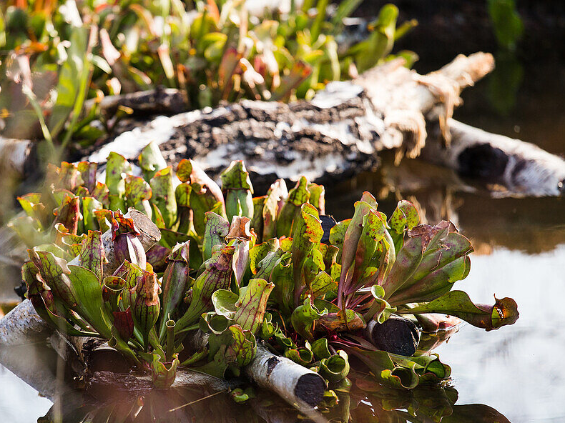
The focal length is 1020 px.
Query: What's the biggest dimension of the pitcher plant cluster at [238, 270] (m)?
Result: Approx. 0.520 m
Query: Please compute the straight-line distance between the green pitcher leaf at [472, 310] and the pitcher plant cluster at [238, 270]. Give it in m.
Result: Approx. 0.248 m
